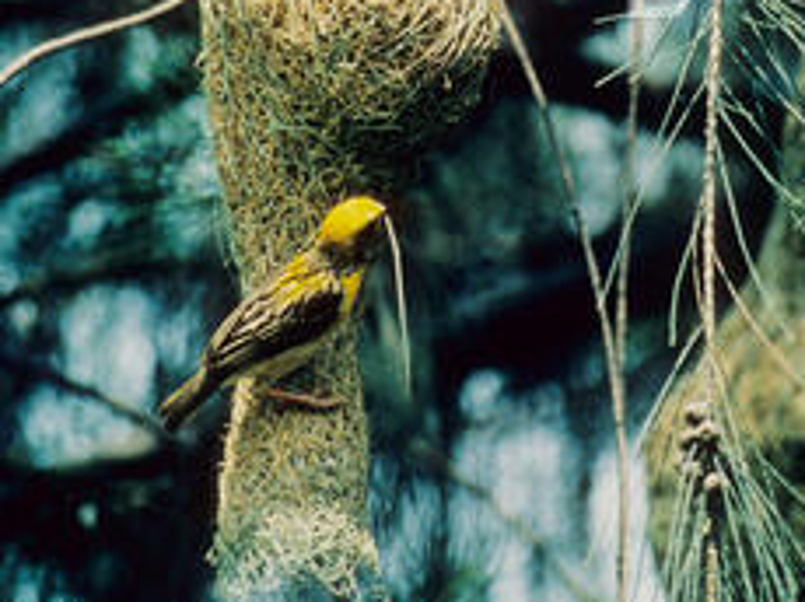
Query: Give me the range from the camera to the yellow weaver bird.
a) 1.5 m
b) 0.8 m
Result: a
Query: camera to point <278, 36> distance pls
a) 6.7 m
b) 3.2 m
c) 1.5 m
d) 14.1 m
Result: c
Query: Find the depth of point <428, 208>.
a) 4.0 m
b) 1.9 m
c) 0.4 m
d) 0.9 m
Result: b
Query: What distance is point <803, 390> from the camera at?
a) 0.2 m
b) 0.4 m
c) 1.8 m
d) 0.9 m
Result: c
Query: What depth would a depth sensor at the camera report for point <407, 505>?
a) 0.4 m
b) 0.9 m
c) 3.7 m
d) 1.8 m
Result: d
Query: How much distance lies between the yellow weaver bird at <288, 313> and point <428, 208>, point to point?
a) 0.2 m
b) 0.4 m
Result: b
